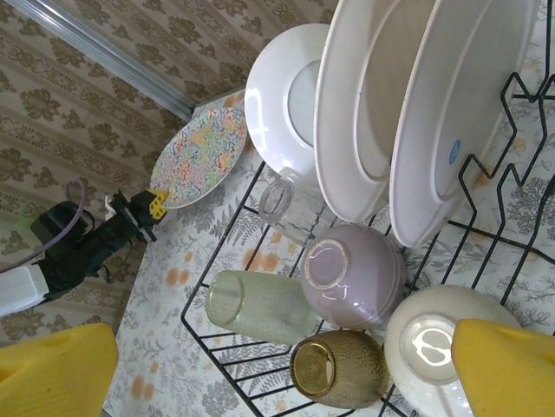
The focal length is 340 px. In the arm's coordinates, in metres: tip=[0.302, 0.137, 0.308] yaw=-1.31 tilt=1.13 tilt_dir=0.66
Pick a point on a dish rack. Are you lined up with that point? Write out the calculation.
Dish rack: at (270, 355)
Going straight down, the gripper lands at: (498, 384)
Error right in the image ≈ -0.253 m
Error up in the image ≈ 0.048 m
Image right, in the arm's axes = (cos(yaw), sin(yaw)) = (cos(-1.31), sin(-1.31)) = (0.258, -0.966)
Image up, in the arm's axes = (-sin(yaw), cos(yaw)) = (0.966, 0.258)
Move = error right × image right + error up × image up = -0.253 × (0.258, -0.966) + 0.048 × (0.966, 0.258) = (-0.019, 0.257) m
Target = tip + move = (0.302, 0.137) + (-0.019, 0.257) = (0.283, 0.394) m
Distance to move = √((-0.019)² + 0.257²) = 0.258 m
Lined up (within 0.02 m)? 0.258 ≥ 0.02, so no
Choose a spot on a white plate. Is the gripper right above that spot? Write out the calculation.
White plate: at (474, 43)
Going straight down, the gripper lands at: (498, 384)
Error right in the image ≈ 0.077 m (as if seen from straight overhead; perspective puts the point's pixel left of the landing spot)
Error up in the image ≈ 0.167 m
Image right, in the arm's axes = (cos(yaw), sin(yaw)) = (cos(-1.31), sin(-1.31)) = (0.258, -0.966)
Image up, in the arm's axes = (-sin(yaw), cos(yaw)) = (0.966, 0.258)
Move = error right × image right + error up × image up = 0.077 × (0.258, -0.966) + 0.167 × (0.966, 0.258) = (0.181, -0.031) m
Target = tip + move = (0.302, 0.137) + (0.181, -0.031) = (0.483, 0.106) m
Distance to move = √(0.181² + (-0.031)²) = 0.184 m
Lined up (within 0.02 m)? 0.184 ≥ 0.02, so no
